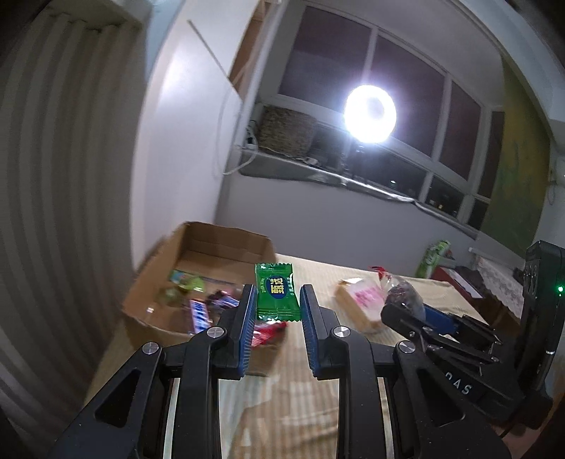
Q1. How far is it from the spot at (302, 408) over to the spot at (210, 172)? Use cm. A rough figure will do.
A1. 59 cm

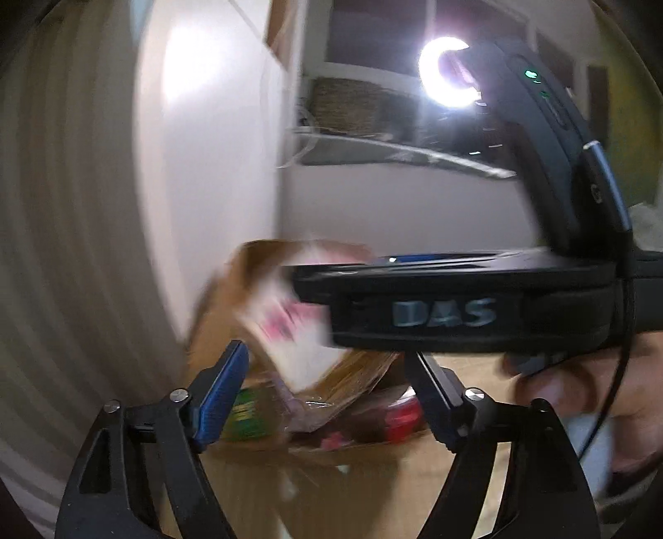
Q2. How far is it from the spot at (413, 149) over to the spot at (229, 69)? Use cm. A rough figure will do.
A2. 64 cm

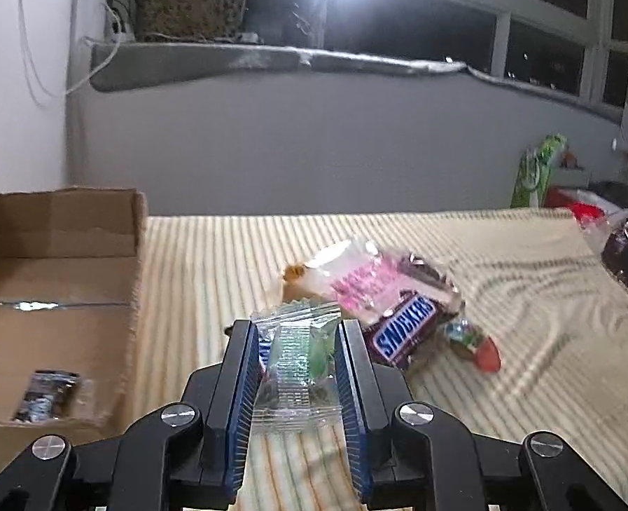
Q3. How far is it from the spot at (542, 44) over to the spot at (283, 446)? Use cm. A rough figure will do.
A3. 223 cm

